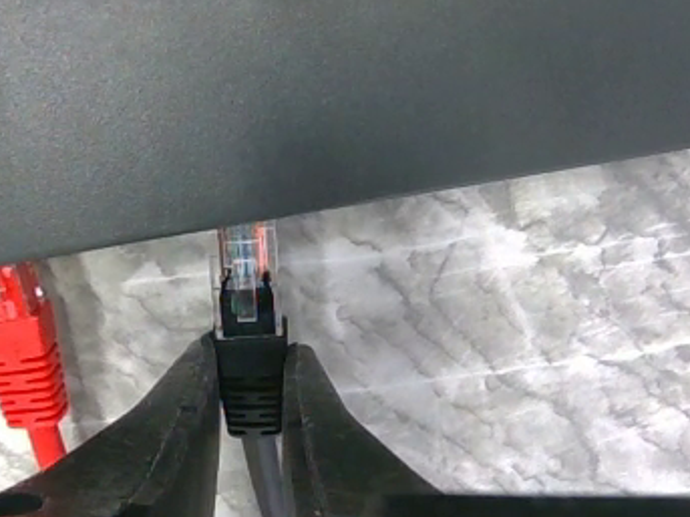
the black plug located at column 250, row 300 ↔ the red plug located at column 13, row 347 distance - 43 mm
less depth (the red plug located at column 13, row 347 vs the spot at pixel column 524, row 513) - The spot at pixel column 524, row 513
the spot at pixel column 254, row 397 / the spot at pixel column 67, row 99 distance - 61 mm
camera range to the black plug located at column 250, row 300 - 139 mm
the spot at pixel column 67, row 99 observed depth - 116 mm
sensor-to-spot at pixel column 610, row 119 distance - 123 mm
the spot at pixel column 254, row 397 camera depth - 142 mm
